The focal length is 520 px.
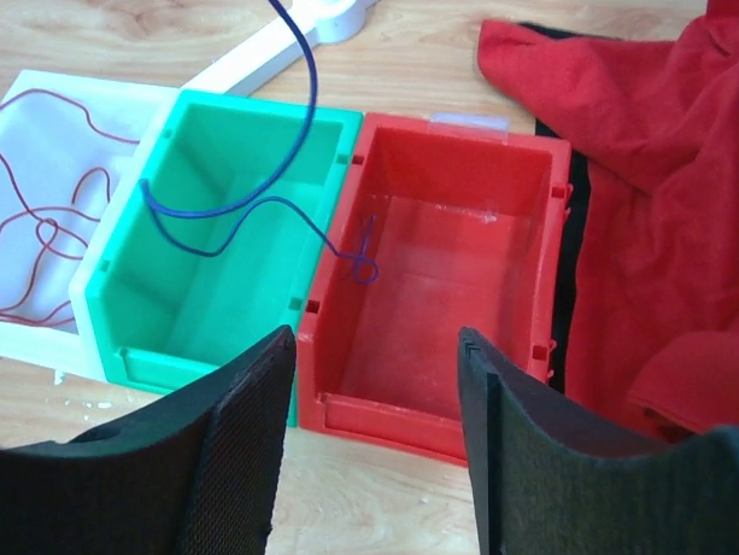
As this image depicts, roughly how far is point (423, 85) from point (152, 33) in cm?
25.5

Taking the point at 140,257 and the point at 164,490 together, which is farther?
the point at 140,257

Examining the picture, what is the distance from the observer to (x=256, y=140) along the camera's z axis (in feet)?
1.13

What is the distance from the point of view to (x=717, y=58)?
322 millimetres

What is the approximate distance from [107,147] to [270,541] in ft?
1.02

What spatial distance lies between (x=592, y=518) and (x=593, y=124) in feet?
1.08

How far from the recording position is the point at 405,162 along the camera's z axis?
0.33 m

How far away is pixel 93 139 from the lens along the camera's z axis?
1.318 feet

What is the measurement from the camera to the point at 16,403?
0.35 meters

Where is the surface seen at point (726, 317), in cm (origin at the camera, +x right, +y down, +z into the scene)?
(19.7, 2.2, 27.4)

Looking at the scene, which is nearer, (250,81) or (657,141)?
(657,141)

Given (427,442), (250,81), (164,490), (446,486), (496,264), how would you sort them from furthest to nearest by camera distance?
(250,81)
(496,264)
(446,486)
(427,442)
(164,490)

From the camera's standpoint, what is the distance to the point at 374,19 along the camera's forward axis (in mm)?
441

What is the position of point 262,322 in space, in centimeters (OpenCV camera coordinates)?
(-7.0, 3.0, 34.8)

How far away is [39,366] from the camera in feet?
1.19

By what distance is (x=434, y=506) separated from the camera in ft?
0.96

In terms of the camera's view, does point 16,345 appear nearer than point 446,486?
No

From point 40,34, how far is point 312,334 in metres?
0.44

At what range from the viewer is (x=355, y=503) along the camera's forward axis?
29.9 centimetres

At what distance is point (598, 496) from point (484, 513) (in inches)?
2.18

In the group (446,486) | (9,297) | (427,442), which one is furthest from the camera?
(9,297)

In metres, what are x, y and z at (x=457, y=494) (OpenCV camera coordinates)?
(0.051, 0.123, 0.293)

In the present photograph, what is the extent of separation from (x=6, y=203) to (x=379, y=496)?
0.30 meters
